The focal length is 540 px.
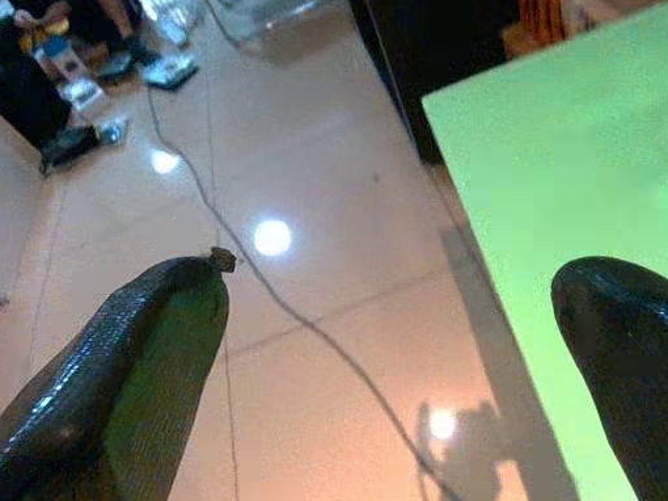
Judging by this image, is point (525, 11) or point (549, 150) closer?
point (549, 150)

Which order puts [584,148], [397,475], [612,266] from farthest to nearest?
[397,475]
[584,148]
[612,266]

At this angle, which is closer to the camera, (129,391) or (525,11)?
(129,391)

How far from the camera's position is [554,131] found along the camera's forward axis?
42.6 centimetres

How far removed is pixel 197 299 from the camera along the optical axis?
3.45 inches

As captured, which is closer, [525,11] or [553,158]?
[553,158]

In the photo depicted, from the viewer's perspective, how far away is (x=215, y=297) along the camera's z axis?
0.316 feet

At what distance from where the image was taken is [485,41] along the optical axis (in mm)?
906

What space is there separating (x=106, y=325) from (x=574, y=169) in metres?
0.40

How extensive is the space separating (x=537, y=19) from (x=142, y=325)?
0.89m

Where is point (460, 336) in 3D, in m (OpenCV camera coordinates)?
(0.214, 0.144, 0.901)

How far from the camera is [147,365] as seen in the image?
0.07 metres

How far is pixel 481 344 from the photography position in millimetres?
882

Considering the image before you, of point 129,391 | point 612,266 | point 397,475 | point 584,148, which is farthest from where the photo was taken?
point 397,475

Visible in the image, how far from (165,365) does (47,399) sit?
0.02 m

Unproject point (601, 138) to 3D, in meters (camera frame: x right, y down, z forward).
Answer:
(0.209, -0.088, 0.406)

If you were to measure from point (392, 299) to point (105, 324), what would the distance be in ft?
3.05

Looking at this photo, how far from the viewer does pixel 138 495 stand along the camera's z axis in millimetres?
69

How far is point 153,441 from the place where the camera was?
0.07 meters

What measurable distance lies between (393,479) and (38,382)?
0.83 metres

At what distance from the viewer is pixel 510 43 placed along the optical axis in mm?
885

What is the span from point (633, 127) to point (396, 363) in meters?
0.60

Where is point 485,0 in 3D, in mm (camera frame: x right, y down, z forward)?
(250, -412, 854)
